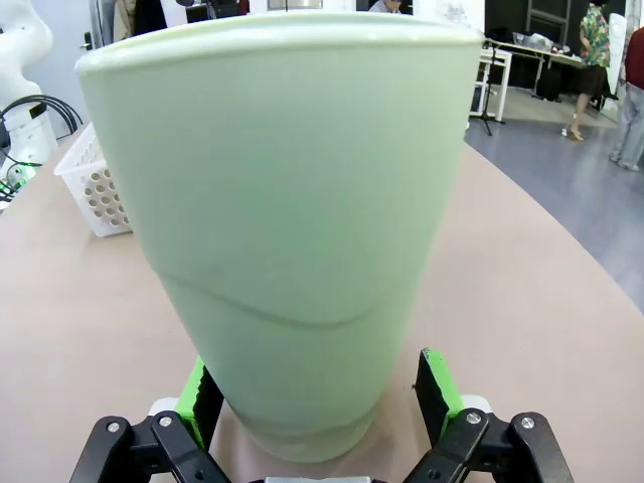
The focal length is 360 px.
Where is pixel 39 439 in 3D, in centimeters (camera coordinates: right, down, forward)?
(-15.7, 10.3, 13.7)

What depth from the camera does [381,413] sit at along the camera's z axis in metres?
0.164

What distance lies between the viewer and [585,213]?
6.081 feet

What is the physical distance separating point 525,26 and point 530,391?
510.4 centimetres

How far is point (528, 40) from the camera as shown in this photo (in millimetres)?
3435

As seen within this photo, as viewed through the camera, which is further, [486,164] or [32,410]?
[486,164]

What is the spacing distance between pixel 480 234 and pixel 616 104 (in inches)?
230.71

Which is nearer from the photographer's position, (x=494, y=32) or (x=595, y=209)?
(x=595, y=209)

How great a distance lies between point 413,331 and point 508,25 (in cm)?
489.1

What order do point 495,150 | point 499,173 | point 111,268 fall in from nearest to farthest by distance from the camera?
point 111,268
point 499,173
point 495,150

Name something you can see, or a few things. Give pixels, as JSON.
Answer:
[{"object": "mint cup", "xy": [283, 222]}]

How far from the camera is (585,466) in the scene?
0.411 feet

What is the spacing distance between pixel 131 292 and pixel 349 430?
179mm

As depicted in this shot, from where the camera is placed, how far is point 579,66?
3651 millimetres

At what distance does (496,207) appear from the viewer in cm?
30.4

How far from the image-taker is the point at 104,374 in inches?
6.91

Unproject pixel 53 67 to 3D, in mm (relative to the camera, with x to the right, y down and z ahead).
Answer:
(-2941, -2023, 2814)

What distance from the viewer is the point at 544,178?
2178 millimetres
